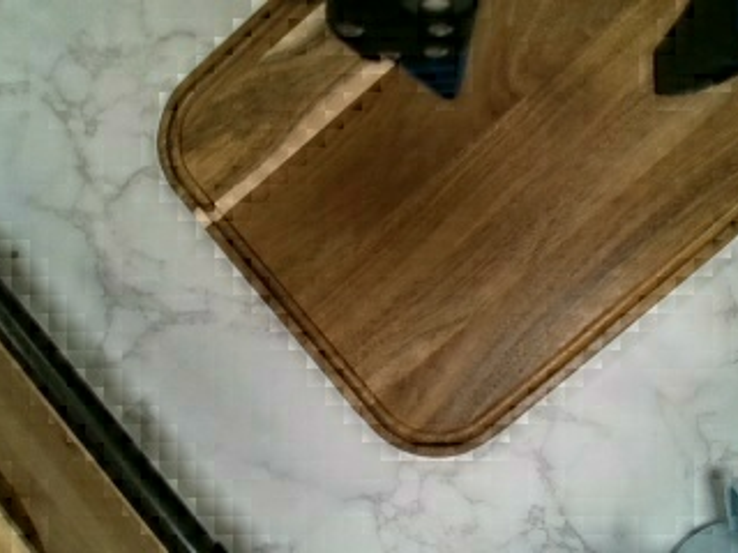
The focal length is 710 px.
Operator: What's the spatial distance between the surface at [490, 183] and the surface at [199, 326], in metres? A rough figure will do. Leave out the unit.
Robot: 0.22
Operator: How much distance lies between the surface at [674, 335] and the surface at [178, 231], point to point, in metres? A rough figure will do. Leave out the unit.
Robot: 0.33
Operator: The surface at [229, 381]: less than 1.1 m from camera? Reply YES or NO.
Robot: YES.
Operator: What's farther from the viewpoint: the surface at [123, 144] or the surface at [674, 335]?
Robot: surface at [123, 144]
Operator: For this image, determine the depth of the surface at [178, 231]. I need it in metres. A rough figure will do. Leave out the unit.
Robot: 0.49
Operator: I'd like the distance from the camera to the surface at [199, 326]. I need it in metres. A rough figure will do. Leave out the unit.
Robot: 0.49
Operator: From this vantage point, how far off is the surface at [566, 464], in metres? A rough figure will do. Leave out the unit.
Robot: 0.44
